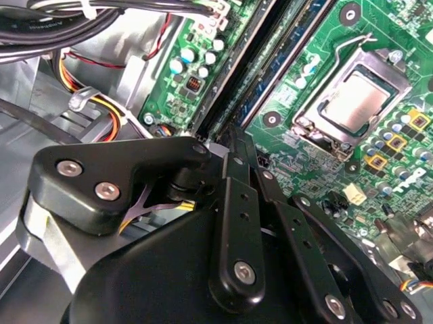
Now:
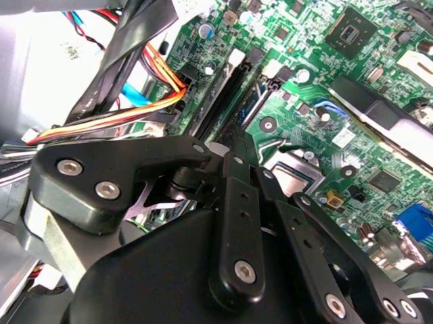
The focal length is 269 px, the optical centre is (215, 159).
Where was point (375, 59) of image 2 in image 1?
out of view
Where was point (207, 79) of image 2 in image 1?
out of view
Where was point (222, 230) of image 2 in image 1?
on the gripper
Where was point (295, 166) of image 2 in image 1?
[379, 71]
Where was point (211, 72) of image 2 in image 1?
out of view
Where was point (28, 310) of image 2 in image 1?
hidden
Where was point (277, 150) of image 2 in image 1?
[359, 48]
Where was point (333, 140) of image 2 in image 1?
[429, 36]
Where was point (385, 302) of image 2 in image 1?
on the gripper
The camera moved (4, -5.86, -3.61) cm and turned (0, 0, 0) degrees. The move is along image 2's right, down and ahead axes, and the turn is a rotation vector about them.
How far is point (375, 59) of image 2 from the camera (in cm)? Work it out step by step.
Same point in image 1: out of view, so can't triangulate
Estimated depth ~ 16.1 cm
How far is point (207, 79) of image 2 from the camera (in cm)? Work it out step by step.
Same point in image 1: out of view, so can't triangulate
Estimated depth ~ 17.0 cm
